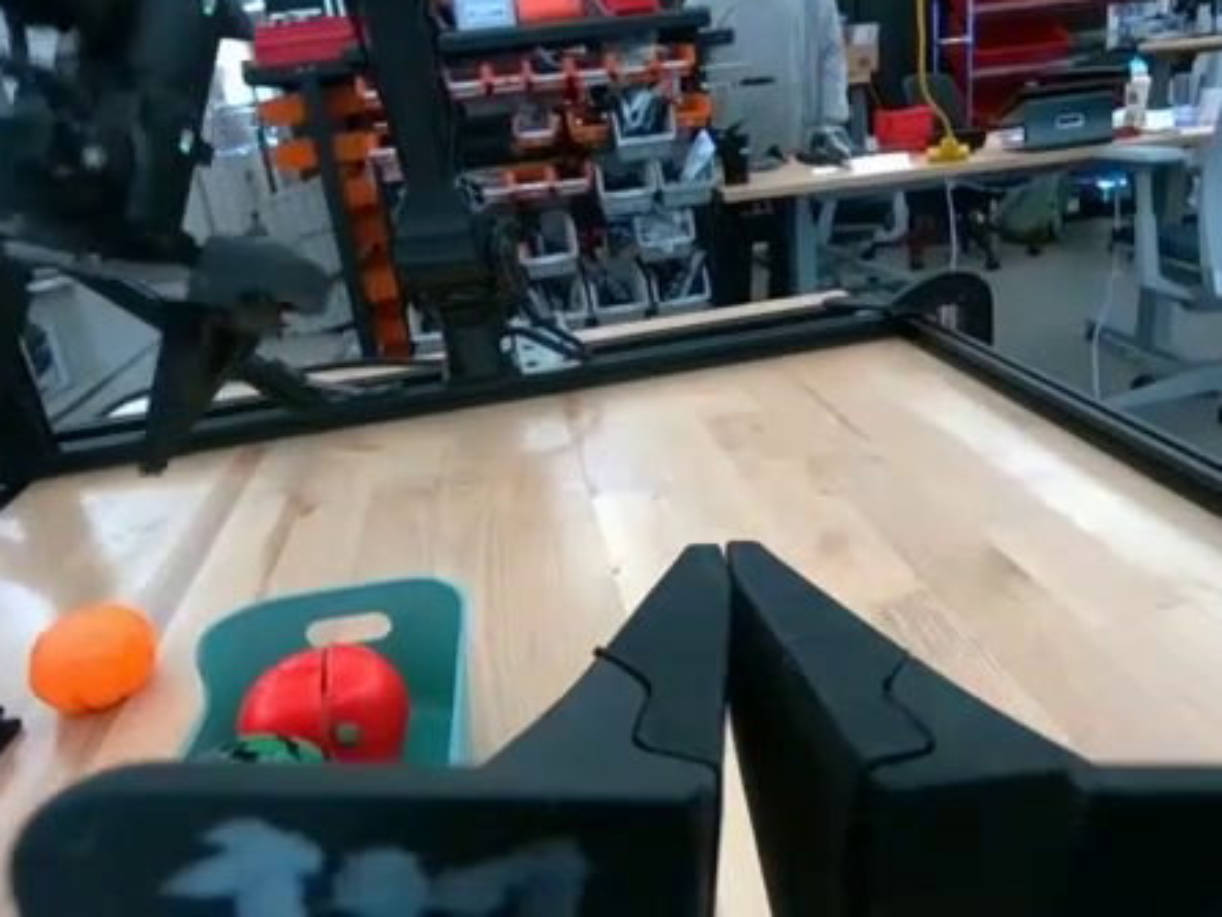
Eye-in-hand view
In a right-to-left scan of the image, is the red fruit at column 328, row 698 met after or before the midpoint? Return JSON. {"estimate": "after"}
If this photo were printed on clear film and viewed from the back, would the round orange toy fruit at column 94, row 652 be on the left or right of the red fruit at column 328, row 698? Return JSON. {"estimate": "right"}
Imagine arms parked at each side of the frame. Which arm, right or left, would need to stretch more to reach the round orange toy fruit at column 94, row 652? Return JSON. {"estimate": "right"}
